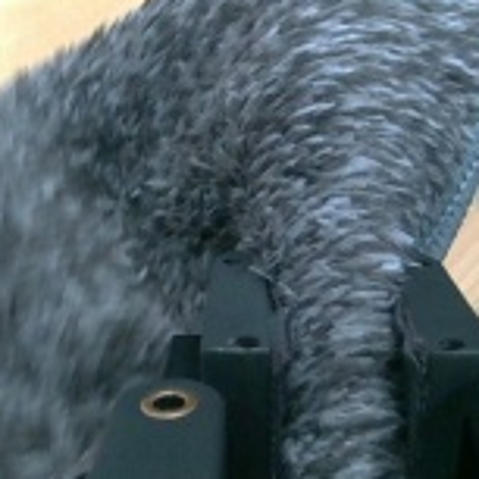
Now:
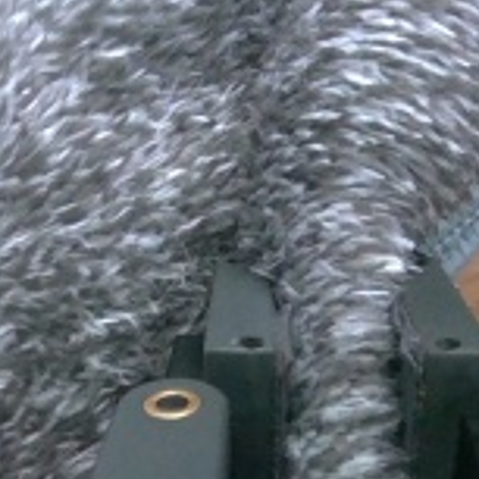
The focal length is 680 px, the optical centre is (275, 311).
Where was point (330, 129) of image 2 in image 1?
moved
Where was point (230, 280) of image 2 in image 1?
moved
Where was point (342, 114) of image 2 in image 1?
moved
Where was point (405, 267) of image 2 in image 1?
moved
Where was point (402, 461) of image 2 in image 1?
moved
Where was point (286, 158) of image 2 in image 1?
moved
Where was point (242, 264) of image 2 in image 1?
moved
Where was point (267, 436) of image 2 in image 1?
on the gripper
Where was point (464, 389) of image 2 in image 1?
on the gripper
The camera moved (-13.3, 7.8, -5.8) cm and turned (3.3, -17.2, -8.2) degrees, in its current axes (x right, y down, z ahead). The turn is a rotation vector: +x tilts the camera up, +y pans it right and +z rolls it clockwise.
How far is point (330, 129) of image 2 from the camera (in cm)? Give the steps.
In image 1: it moved, so can't triangulate
Depth ≈ 10.5 cm
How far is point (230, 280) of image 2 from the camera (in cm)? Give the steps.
In image 1: it moved, so can't triangulate
Depth ≈ 10.5 cm
